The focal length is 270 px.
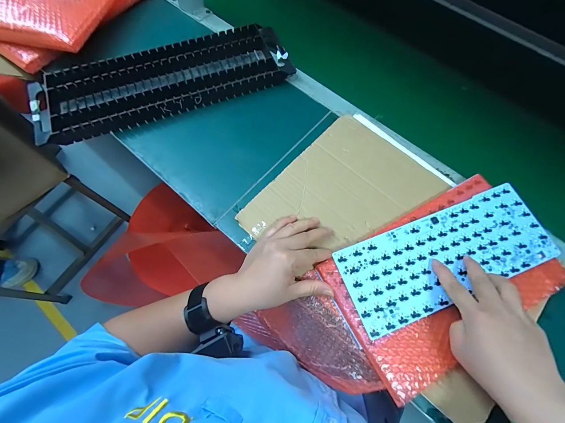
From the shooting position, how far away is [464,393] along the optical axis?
1.091 feet

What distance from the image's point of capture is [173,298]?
1.235 ft

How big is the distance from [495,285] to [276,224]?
11.36 inches

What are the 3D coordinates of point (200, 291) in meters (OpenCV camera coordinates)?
(-0.110, 0.107, 0.357)

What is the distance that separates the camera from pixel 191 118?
49.9 cm

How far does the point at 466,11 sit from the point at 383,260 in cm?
67.8

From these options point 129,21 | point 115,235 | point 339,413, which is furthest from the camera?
point 115,235

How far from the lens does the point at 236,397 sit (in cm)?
21.9

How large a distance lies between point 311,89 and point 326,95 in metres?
0.032

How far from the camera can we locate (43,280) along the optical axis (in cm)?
115.0

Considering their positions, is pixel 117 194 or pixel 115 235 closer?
pixel 115 235

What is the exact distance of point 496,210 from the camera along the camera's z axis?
0.406 meters

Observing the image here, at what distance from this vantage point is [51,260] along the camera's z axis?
1195 millimetres

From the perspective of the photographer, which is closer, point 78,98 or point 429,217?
point 429,217

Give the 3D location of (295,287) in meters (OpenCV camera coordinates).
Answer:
(0.017, 0.100, 0.349)

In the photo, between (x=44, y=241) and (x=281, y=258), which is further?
(x=44, y=241)

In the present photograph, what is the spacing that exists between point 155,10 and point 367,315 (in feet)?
2.426

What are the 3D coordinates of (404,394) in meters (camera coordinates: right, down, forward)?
(0.145, 0.217, 0.316)

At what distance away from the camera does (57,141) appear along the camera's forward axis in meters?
0.438

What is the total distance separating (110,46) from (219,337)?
0.595 metres

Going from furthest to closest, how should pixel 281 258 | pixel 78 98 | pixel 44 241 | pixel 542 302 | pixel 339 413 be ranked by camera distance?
pixel 44 241 > pixel 78 98 > pixel 542 302 > pixel 281 258 > pixel 339 413

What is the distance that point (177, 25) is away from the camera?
58.2 centimetres

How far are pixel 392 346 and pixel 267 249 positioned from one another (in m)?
0.200
